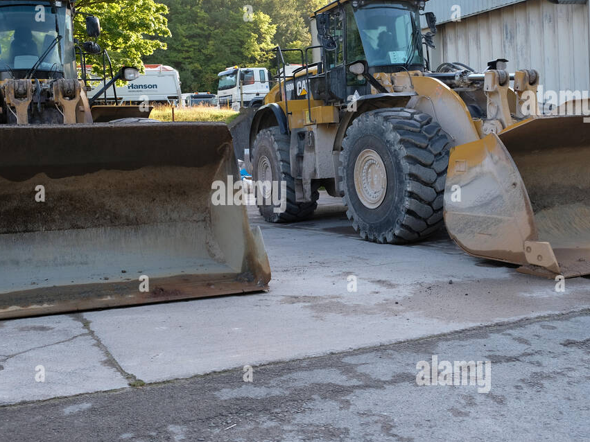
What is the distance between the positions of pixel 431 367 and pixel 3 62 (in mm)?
5867

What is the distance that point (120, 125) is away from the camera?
18.2 feet

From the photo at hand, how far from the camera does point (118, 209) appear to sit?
5.78 metres

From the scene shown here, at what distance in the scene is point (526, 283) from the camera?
18.8 ft

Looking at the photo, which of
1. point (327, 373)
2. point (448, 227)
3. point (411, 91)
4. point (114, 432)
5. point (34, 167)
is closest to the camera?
point (114, 432)

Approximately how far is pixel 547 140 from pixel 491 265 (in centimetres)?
117

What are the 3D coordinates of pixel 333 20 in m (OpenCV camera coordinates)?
(0.47, -2.46, 9.23)

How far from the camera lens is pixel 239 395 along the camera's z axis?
11.0ft

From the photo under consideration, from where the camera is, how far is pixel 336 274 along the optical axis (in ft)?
21.2

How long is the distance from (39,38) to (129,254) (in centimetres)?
336

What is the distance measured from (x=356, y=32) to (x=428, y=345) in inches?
223

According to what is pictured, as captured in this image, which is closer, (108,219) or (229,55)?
(108,219)

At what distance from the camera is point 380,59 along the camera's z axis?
888 cm

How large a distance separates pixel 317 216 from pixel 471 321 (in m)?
7.18

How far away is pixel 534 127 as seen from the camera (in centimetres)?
620

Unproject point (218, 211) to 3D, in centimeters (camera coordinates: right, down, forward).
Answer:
(-61, -7, 594)

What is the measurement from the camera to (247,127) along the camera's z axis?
1261 cm

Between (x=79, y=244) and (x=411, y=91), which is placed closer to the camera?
(x=79, y=244)

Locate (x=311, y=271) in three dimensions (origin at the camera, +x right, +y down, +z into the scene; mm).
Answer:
(145, 452, 6647)

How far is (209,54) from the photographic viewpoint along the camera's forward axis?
57.1m

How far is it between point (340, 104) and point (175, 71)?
27.2 meters

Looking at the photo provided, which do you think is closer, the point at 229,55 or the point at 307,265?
the point at 307,265

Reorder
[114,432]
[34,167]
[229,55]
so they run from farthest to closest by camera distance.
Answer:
[229,55] → [34,167] → [114,432]
